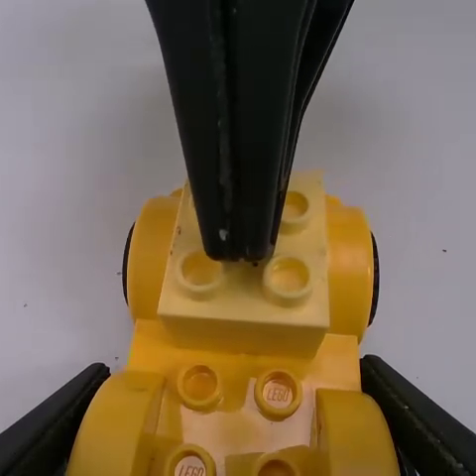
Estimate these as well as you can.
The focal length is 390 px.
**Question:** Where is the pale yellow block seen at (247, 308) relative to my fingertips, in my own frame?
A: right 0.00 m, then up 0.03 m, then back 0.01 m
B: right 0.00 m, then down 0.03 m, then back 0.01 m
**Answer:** A

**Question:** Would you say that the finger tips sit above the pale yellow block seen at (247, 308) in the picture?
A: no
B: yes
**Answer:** A

